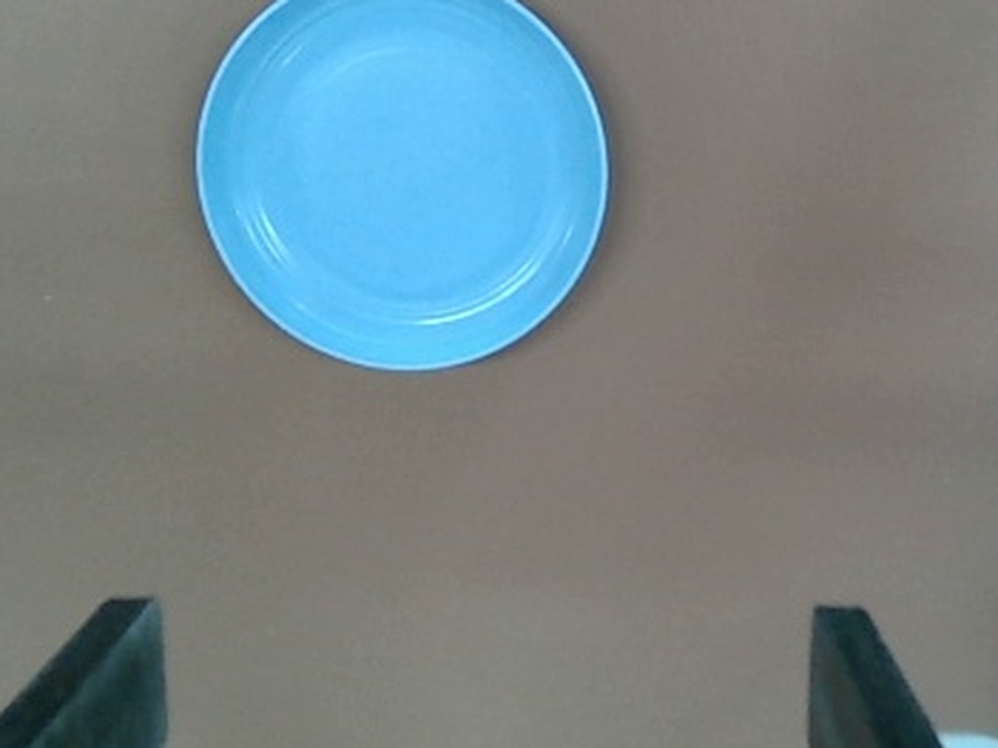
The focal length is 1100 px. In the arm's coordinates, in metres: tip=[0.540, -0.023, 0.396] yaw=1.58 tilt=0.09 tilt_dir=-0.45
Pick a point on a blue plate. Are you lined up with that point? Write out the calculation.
Blue plate: pixel (408, 169)
Where the gripper would land: (570, 200)
Offset right in the picture ≈ -0.082 m
Offset up in the picture ≈ 0.016 m
Picture right, in the arm's axes = (cos(yaw), sin(yaw)) = (cos(1.58), sin(1.58)) = (-0.009, 1.000)
Picture up, in the arm's axes = (-sin(yaw), cos(yaw)) = (-1.000, -0.009)
Move = offset right × picture right + offset up × picture up = -0.082 × (-0.009, 1.000) + 0.016 × (-1.000, -0.009) = (-0.015, -0.082) m
New position = tip + move = (0.540, -0.023) + (-0.015, -0.082) = (0.525, -0.105) m
Distance to move = √((-0.015)² + (-0.082)²) = 0.083 m
Lined up (within 0.02 m)? 0.083 ≥ 0.02, so no
